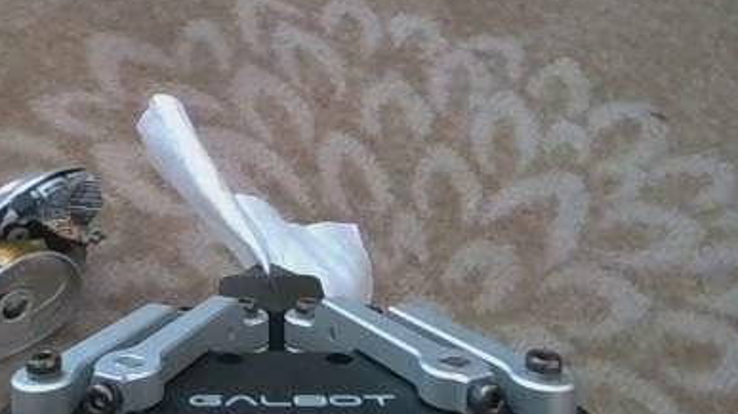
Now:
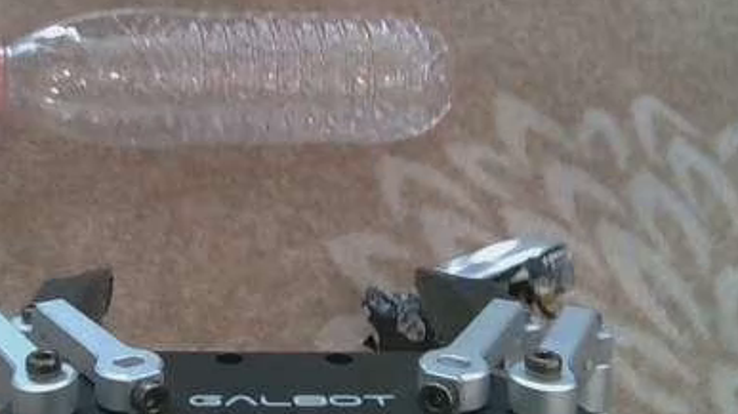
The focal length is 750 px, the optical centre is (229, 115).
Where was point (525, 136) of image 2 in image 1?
[120, 68]
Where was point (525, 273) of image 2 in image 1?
[12, 213]
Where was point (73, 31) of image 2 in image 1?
out of view
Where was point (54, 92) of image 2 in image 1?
out of view
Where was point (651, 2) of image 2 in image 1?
out of view
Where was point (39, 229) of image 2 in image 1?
out of view
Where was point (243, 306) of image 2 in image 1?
out of view
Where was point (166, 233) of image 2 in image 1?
out of view
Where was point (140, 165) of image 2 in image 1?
out of view
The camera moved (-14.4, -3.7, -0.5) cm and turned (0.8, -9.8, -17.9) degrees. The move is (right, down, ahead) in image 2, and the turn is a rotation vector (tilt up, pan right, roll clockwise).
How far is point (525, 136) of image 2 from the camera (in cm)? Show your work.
Same point in image 1: (120, 68)
Lens distortion: small
Without the rotation = (120, 68) rotated by (-0.8, 9.8, 17.9) degrees = (265, 68)
Shift in x = 265 - 525 = -260 px
Pixels from centre = 265 - 229 = 36 px
Depth = (focal length * move right - pixels from centre * move ahead) / shift = (750 * (-14.4) - 36 * (-0.5)) / (-260) = (-10800 - (-18)) / (-260) = -10782 / (-260) = 41.5 cm
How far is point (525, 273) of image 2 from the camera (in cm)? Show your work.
Same point in image 1: (12, 213)
Lens distortion: small
Without the rotation = (12, 213) rotated by (-0.8, 9.8, 17.9) degrees = (123, 170)
Shift in x = 123 - 525 = -402 px
Pixels from centre = 123 - 229 = -106 px
Depth = (focal length * move right - pixels from centre * move ahead) / shift = (750 * (-14.4) - (-106) * (-0.5)) / (-402) = (-10800 - 53) / (-402) = -10853 / (-402) = 27.0 cm
